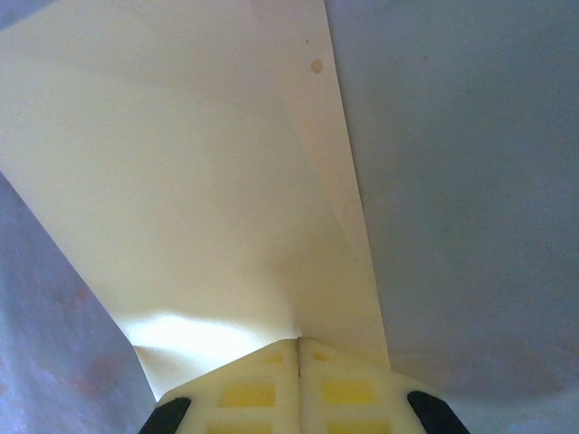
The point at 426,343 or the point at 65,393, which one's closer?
The point at 426,343.
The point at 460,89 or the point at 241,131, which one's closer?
The point at 460,89.
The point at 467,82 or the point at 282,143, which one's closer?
The point at 467,82.
